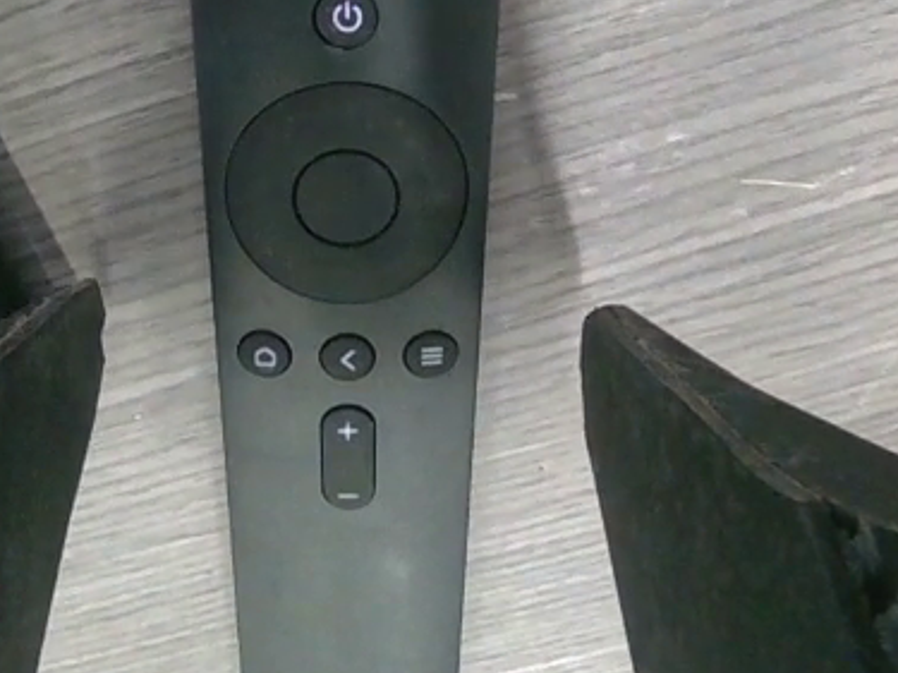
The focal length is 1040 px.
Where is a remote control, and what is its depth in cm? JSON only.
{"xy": [341, 3], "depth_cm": 12.9}
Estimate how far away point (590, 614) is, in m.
0.191
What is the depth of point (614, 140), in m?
0.150
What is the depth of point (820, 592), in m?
0.074
